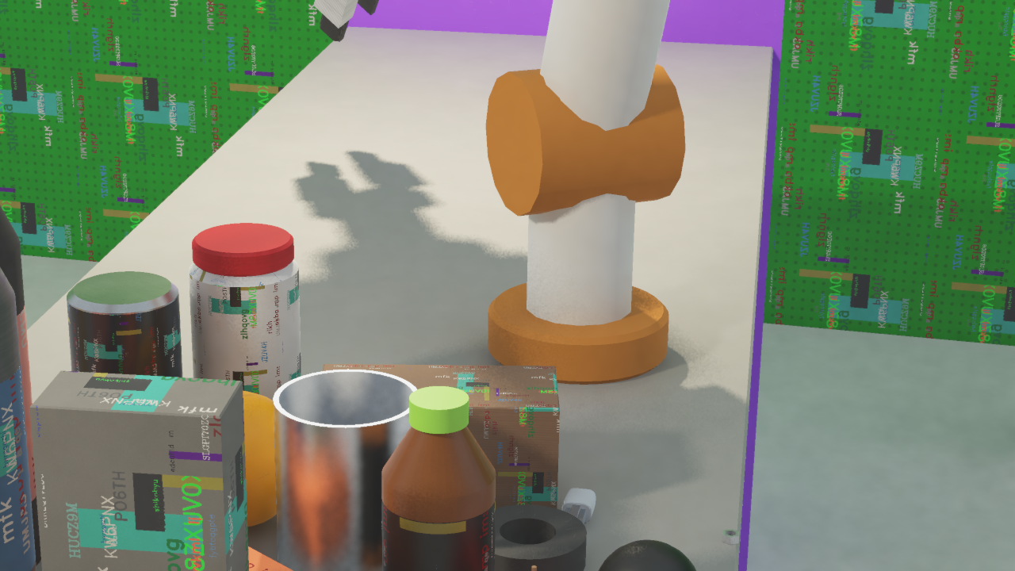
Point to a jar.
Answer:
(245, 306)

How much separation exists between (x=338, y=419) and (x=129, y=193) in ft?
9.243

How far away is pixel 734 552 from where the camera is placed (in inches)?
43.10

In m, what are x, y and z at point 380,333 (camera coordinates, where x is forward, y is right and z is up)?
(1.408, -0.094, -0.036)

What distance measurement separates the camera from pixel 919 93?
3.402 meters

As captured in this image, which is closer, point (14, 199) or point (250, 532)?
point (250, 532)

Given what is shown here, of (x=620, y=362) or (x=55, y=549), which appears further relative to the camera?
(x=620, y=362)

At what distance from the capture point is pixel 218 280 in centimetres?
114.1

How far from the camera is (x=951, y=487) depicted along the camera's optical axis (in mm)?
2955

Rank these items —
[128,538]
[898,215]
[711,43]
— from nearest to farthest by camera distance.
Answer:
[128,538] → [711,43] → [898,215]

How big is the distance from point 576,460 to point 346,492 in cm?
23.4

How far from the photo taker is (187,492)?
85.0 cm

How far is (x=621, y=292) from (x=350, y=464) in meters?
0.380

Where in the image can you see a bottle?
(438, 491)

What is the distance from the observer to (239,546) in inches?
34.89

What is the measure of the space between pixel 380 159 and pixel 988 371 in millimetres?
1865

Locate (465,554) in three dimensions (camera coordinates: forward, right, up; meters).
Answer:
(0.957, -0.021, -0.135)

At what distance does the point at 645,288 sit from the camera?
1.509m

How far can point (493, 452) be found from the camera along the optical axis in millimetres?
1116
